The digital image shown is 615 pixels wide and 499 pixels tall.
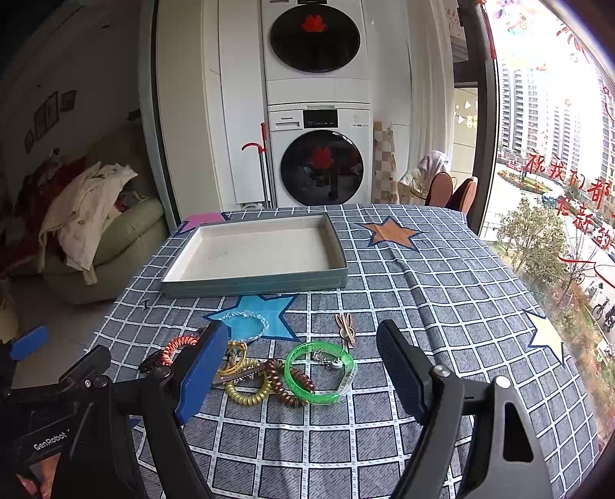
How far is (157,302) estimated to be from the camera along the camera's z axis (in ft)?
1.12

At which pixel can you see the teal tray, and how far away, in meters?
(254, 284), 0.332 meters

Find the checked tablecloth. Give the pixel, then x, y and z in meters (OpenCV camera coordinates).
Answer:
[442, 307], at (0.203, 0.065, 0.291)

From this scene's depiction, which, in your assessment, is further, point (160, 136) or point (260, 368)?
point (160, 136)

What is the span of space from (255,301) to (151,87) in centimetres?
124.0

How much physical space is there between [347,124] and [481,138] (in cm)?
75.2

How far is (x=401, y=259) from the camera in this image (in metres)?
0.40

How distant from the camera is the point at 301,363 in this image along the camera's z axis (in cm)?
24.6

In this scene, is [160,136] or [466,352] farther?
[160,136]

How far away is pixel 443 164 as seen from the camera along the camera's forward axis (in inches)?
34.84

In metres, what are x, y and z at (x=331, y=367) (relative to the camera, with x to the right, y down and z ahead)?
(0.033, 0.115, 0.239)

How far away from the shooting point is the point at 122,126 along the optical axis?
1.44 metres

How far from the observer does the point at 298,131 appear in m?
1.20

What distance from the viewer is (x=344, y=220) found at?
544mm

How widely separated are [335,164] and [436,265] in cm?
109.7

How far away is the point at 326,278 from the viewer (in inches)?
13.11

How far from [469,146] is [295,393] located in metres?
1.85

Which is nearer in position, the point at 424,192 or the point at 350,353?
the point at 350,353

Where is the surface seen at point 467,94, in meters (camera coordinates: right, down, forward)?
(0.948, -0.953, 0.826)
